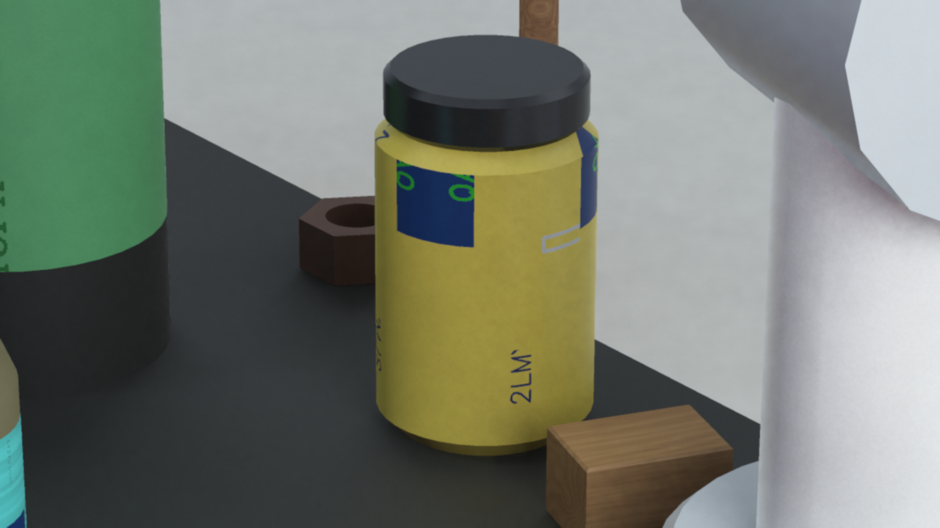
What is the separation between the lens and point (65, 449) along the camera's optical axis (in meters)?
0.932

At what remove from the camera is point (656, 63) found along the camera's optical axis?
3.441 meters

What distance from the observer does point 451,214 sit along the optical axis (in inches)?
35.28

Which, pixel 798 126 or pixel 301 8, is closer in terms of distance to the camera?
pixel 798 126

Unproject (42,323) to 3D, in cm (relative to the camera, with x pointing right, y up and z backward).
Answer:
(-12.2, -1.7, -95.4)

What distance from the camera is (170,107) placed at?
3314mm

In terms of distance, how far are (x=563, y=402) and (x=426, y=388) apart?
0.039 meters

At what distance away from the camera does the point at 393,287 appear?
0.917 m

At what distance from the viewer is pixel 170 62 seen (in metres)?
3.437

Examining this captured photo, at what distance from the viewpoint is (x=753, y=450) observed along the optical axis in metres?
0.933

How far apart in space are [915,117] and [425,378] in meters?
0.246

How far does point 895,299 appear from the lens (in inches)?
29.35

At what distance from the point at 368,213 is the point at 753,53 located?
0.325 meters

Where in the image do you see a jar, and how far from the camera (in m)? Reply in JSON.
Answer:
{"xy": [485, 243], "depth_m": 0.898}

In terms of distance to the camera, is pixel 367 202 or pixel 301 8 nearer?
pixel 367 202

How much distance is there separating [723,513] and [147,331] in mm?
227

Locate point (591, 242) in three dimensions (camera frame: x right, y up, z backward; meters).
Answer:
(0.034, 0.006, -0.920)

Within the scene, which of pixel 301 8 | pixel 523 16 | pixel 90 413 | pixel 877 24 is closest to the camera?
pixel 877 24
